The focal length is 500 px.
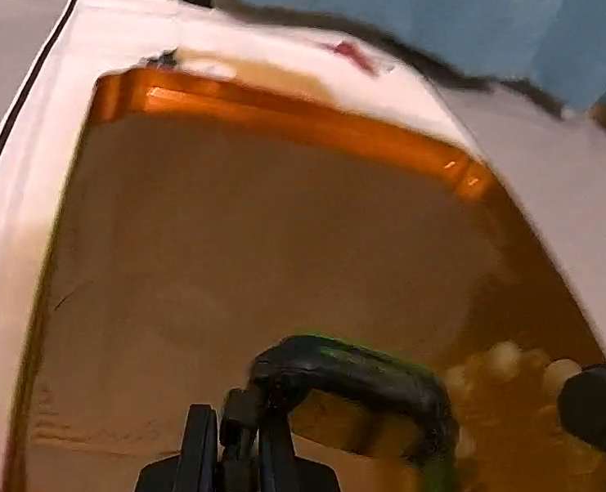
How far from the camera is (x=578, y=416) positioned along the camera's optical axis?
117 mm

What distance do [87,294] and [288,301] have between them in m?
0.077

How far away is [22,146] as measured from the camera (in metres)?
0.209

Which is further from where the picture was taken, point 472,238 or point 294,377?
point 472,238

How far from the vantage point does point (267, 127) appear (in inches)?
11.36

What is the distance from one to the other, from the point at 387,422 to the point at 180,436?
64mm

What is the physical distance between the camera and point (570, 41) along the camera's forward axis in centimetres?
48.6

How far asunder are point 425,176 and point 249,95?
0.122 metres

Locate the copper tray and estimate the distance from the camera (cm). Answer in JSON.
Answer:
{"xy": [291, 109], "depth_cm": 29.3}

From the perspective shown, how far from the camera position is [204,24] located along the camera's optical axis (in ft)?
1.271

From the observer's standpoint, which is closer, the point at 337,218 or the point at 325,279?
the point at 325,279

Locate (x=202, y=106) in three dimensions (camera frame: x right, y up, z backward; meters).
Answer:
(-0.056, 0.080, -0.276)

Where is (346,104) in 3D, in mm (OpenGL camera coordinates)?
(32, 102, -352)

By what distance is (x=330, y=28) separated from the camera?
1.566 feet

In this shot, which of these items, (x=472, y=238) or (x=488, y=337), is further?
(x=472, y=238)

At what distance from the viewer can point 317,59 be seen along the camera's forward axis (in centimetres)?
40.2

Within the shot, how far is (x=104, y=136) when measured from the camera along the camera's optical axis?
233mm

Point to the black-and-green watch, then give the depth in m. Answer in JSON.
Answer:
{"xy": [352, 391], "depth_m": 0.107}

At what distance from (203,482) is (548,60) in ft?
1.914

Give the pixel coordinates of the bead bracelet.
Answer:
(512,382)
